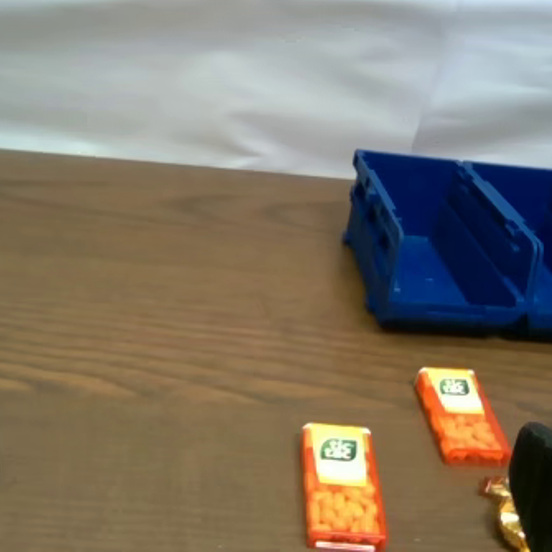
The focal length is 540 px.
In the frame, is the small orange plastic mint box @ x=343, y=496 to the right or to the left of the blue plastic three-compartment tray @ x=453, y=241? left
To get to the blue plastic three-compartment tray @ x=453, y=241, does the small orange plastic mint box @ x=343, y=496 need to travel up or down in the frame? up
